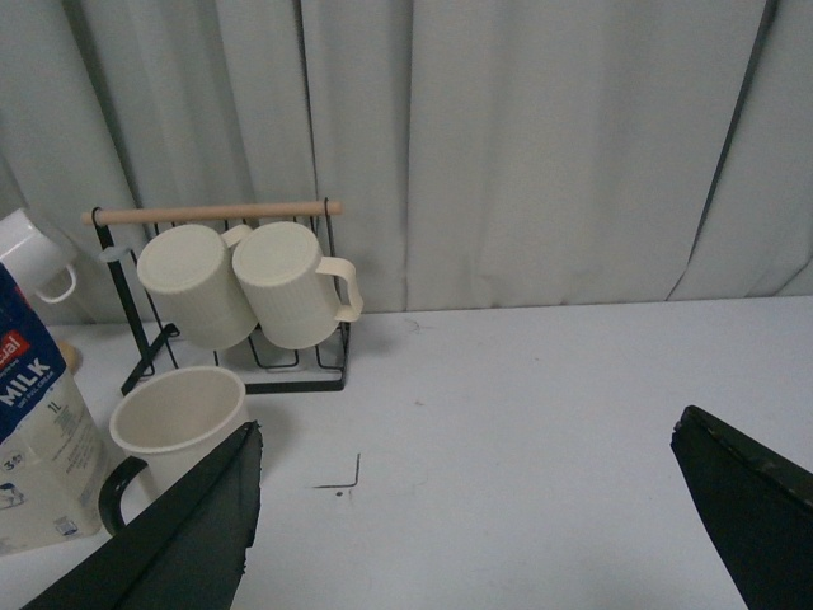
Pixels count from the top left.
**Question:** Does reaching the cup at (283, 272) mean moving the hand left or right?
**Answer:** left

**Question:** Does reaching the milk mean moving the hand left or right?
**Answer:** left

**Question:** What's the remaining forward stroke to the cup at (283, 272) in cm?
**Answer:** 30.3

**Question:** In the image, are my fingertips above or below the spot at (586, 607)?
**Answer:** above

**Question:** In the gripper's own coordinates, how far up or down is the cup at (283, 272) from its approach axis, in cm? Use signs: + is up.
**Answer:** -11.2

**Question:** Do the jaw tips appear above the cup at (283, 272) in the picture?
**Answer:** no

